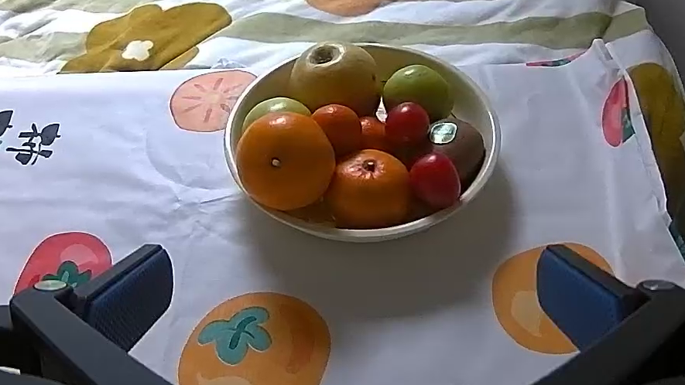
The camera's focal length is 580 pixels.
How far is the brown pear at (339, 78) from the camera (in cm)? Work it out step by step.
Real span ~ 6.9 cm
Edge pixels: (289, 73), (379, 82)
Apparent span = sqrt((379 - 289)**2 + (82 - 73)**2) = 90 px
Distance from the camera = focal length * real span / apparent span = 580 * 6.9 / 90 = 44.5 cm
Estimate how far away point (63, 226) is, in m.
0.400
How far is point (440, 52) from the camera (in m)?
0.834
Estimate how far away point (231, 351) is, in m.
0.329
